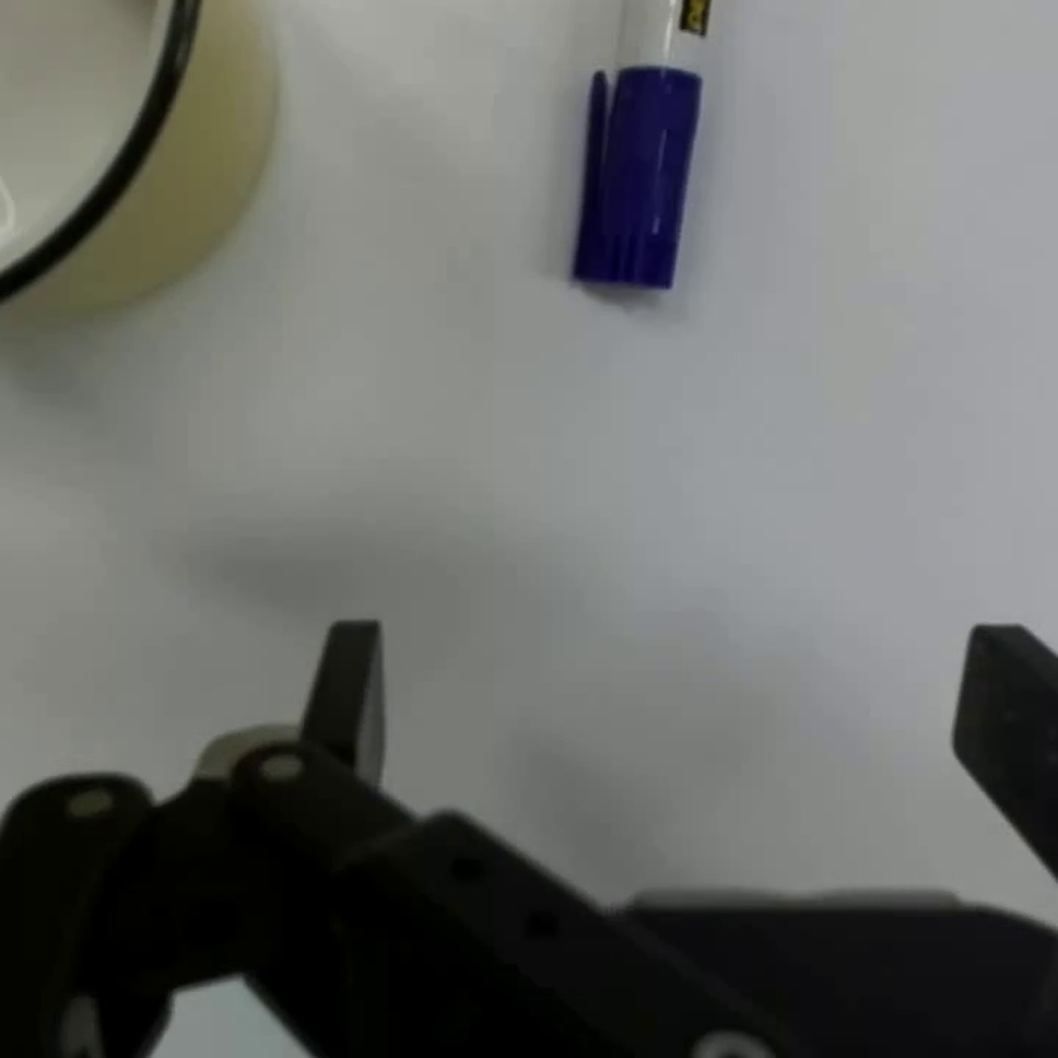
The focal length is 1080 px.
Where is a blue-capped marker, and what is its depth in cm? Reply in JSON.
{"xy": [642, 122], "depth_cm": 20.0}
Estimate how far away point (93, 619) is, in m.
0.22
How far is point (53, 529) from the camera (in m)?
0.22
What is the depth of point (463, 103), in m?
0.20
